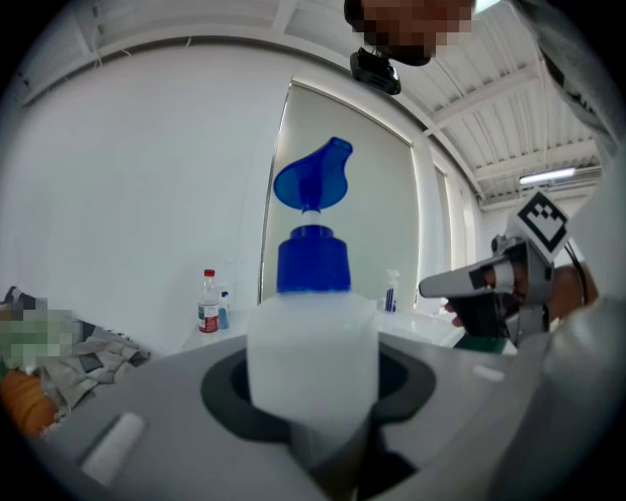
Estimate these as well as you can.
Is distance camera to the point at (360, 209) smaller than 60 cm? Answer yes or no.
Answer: No.
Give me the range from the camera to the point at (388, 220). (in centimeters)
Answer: About 119.7 cm.
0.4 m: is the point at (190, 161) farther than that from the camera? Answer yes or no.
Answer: Yes.
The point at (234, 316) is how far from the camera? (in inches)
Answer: About 21.5 in.
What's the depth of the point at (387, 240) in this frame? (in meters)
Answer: About 1.183 m.
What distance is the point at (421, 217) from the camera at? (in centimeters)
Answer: About 141.1 cm.
